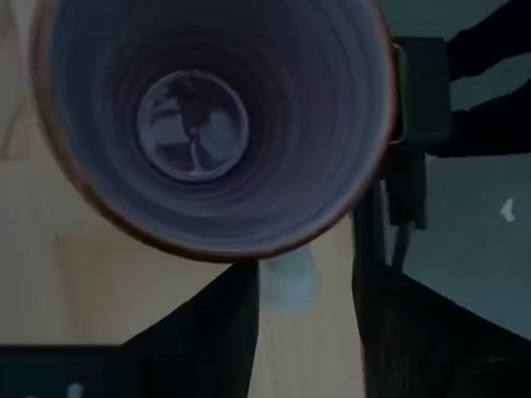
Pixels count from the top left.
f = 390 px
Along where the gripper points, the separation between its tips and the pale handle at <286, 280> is 3.4 inches.
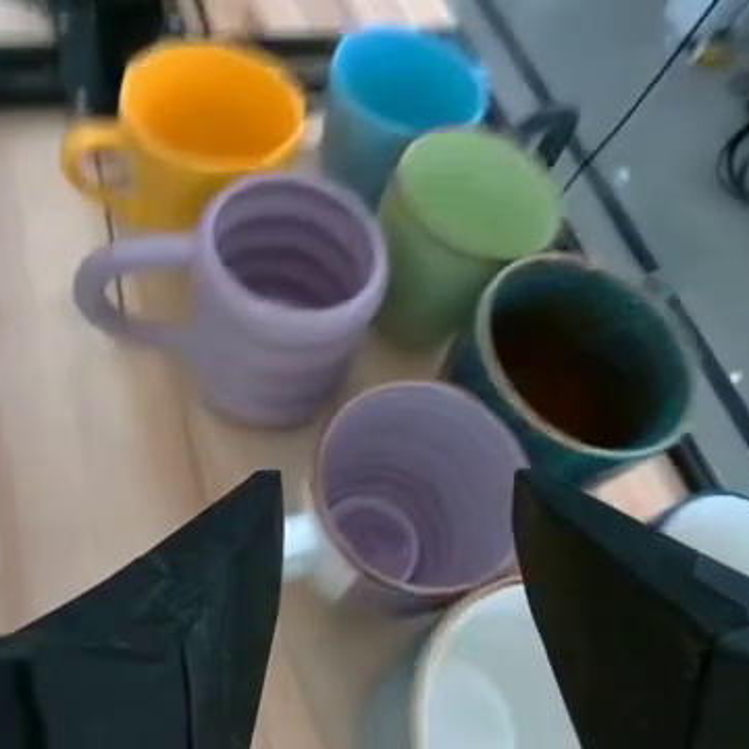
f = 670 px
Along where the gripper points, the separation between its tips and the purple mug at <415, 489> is 6.5 inches.
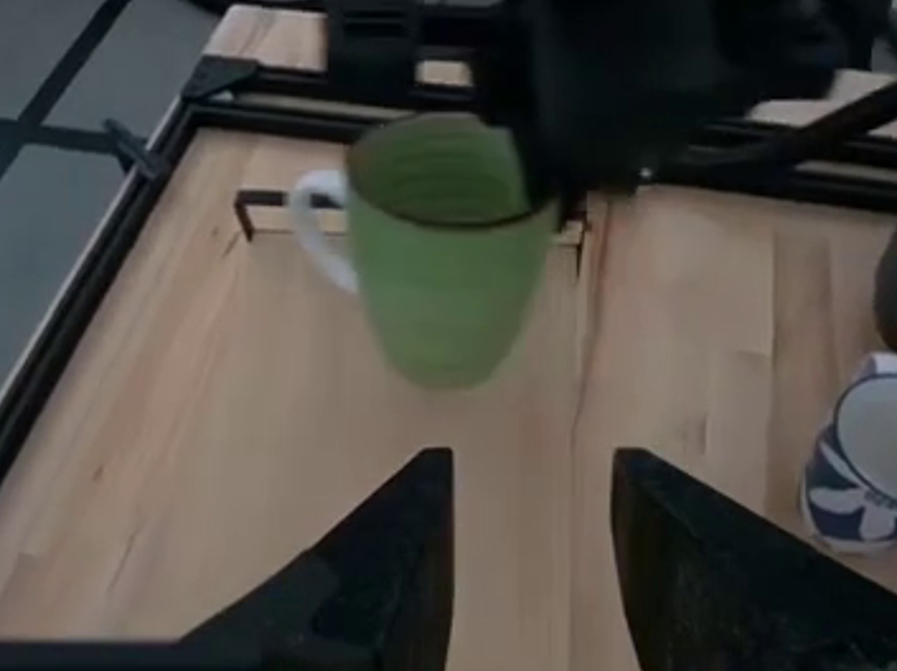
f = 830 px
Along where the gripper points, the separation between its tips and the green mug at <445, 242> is 7.9 inches.
